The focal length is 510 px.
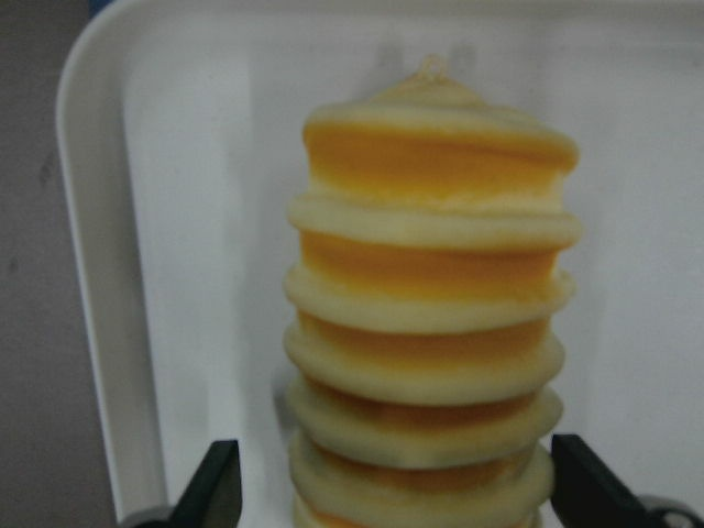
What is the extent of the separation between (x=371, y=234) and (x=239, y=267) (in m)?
0.059

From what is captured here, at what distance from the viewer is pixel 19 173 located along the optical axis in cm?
13.9

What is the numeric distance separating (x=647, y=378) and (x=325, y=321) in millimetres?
101

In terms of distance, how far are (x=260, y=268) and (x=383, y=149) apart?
6.1 cm

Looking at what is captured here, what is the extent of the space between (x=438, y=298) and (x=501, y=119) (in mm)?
35

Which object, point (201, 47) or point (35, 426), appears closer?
point (201, 47)

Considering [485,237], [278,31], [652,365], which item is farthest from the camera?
[652,365]

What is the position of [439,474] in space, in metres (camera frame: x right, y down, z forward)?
(0.019, 0.046, 0.112)

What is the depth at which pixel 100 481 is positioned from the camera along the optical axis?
0.171 meters

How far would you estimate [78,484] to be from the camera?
0.564 feet

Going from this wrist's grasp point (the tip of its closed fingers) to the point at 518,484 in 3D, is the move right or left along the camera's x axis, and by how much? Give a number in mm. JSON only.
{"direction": "right", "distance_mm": 26}

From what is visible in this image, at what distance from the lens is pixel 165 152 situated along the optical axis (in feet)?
0.434

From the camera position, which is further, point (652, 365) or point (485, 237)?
point (652, 365)

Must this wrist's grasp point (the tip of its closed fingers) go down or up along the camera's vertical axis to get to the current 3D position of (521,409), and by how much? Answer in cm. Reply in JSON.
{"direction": "up", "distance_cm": 2.6}

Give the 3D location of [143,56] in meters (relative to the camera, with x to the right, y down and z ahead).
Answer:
(-0.051, -0.050, 0.124)

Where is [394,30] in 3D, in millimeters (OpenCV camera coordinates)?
(9, -55, 120)

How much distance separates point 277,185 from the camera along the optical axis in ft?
0.439

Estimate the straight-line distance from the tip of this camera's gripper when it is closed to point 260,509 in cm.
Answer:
4.9

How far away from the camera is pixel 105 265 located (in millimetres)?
138

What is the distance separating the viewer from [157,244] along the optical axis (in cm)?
14.1

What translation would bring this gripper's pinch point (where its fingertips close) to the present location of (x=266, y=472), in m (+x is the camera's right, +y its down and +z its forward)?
(-0.040, 0.009, 0.003)

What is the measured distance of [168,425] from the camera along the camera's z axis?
15.9 centimetres

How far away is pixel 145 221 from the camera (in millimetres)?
139

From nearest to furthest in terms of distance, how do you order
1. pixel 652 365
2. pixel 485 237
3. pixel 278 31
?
pixel 485 237 < pixel 278 31 < pixel 652 365

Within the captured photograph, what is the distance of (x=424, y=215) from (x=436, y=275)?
0.012m

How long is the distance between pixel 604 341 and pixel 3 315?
0.577 ft

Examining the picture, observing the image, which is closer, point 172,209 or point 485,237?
point 485,237
